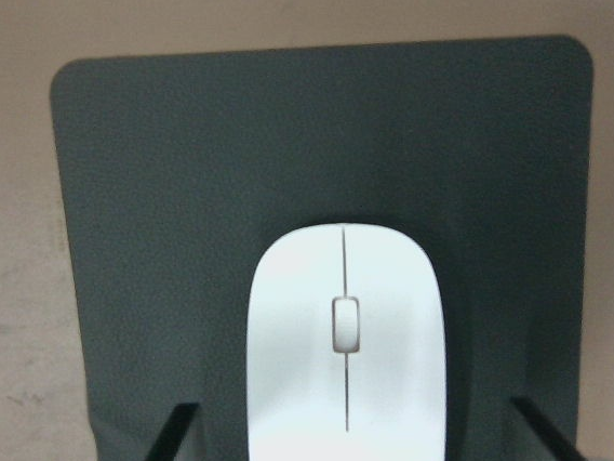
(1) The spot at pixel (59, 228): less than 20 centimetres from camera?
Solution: yes
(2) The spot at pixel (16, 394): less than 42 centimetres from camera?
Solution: yes
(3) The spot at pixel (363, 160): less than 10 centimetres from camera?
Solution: no
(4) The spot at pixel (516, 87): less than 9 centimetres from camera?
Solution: no
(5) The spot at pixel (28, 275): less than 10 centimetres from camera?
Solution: no
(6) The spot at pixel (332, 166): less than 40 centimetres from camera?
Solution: yes
